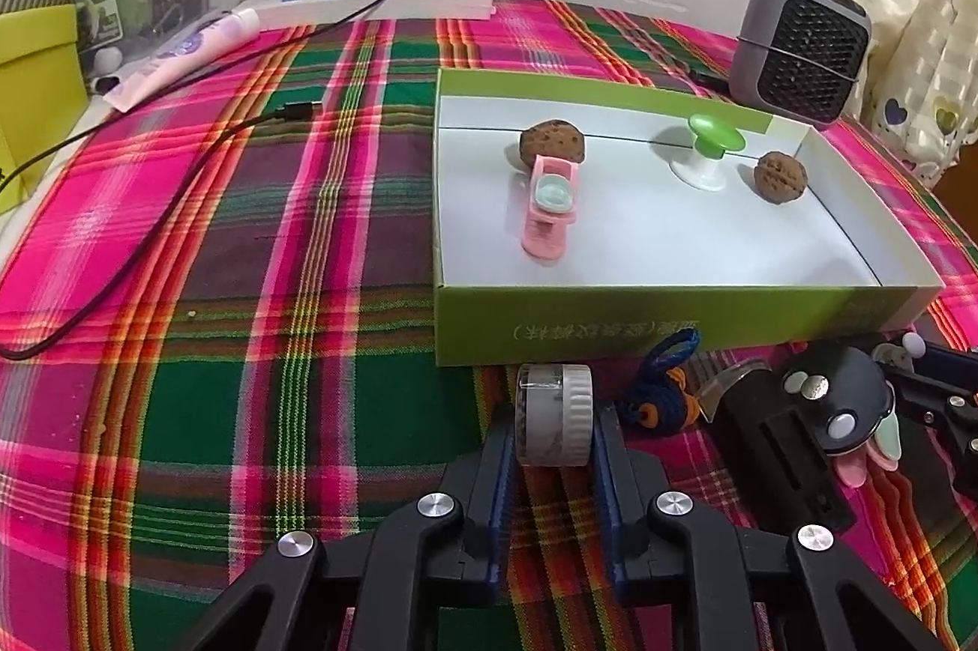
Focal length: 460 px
Prompt: Estimate the distance from the camera to the plaid cloth at 232,402.
1: 19.6 cm
2: 11.5 cm
Response: 2

Prompt: I want the one farther from the camera, the pink clip at 553,179 or the grey fan heater at 803,37.
1: the pink clip
2: the grey fan heater
Response: 2

Prompt: What's the minimum gripper opening that fits around the pink clip at 553,179?
Response: 1.8 cm

Prompt: What distance is there between the plaid cloth at 232,402 and the grey fan heater at 803,37?
1: 41.0 cm
2: 88.1 cm
Response: 1

